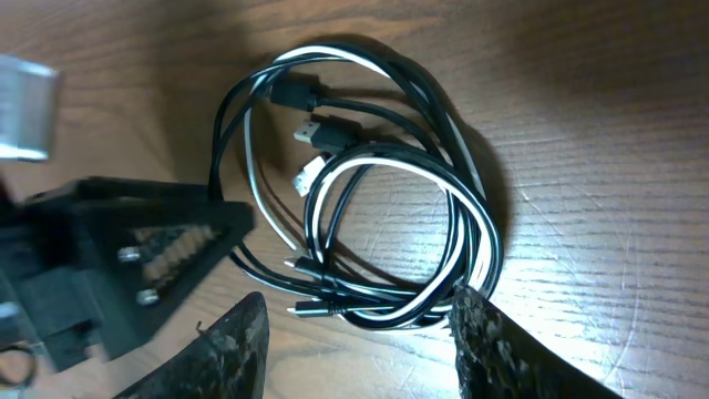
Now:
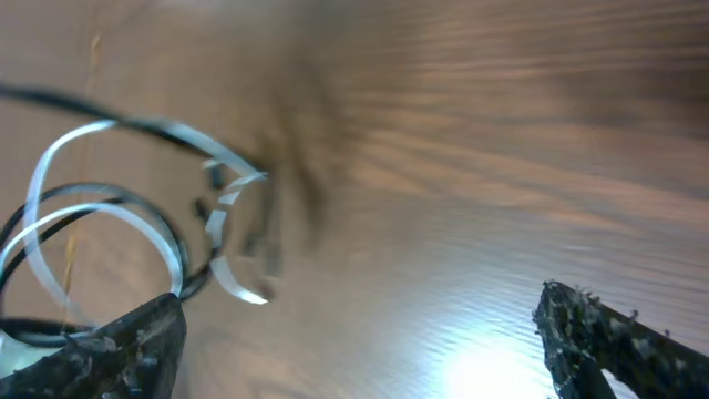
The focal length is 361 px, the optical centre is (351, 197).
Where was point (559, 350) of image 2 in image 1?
on the gripper
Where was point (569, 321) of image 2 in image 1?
on the gripper
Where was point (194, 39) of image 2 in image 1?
out of view
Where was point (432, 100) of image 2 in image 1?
out of view
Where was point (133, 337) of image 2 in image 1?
on the gripper
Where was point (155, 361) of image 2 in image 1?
on the gripper
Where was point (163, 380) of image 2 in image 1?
on the gripper
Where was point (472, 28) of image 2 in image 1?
out of view
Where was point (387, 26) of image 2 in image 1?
out of view
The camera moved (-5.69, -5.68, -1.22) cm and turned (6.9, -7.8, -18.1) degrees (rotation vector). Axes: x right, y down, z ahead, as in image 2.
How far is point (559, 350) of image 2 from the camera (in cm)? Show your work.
Same point in image 1: it moves with the camera, so can't triangulate
Depth ≈ 8.5 cm
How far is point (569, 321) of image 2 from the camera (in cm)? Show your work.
Same point in image 1: it moves with the camera, so can't triangulate
Depth ≈ 8.0 cm
